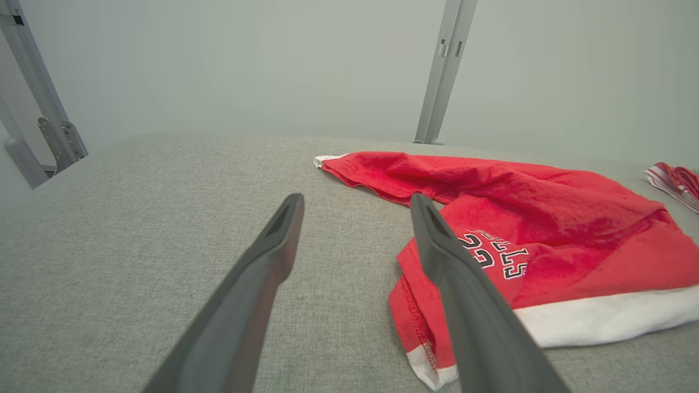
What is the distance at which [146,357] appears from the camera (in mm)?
145

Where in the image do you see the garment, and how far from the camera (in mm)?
(546, 218), 229 mm

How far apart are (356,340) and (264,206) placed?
14.5cm

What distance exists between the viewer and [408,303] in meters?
0.169

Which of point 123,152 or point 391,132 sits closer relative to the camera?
point 123,152

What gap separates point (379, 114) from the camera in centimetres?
69.3

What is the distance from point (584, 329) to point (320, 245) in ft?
0.629

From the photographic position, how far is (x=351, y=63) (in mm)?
618

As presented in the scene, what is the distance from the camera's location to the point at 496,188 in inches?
9.85

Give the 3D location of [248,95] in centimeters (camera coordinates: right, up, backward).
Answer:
(-24.2, 22.2, -63.6)

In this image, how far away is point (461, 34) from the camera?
1.908 ft

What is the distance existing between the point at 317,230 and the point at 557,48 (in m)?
0.731

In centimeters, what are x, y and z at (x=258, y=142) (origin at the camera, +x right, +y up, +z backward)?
(-12.3, 6.2, -35.8)

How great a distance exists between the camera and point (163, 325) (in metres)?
0.159

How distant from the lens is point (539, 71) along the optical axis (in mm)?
635

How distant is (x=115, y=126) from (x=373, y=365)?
2.642 feet

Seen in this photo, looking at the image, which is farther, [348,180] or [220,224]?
[348,180]

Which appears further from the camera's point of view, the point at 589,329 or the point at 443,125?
the point at 443,125
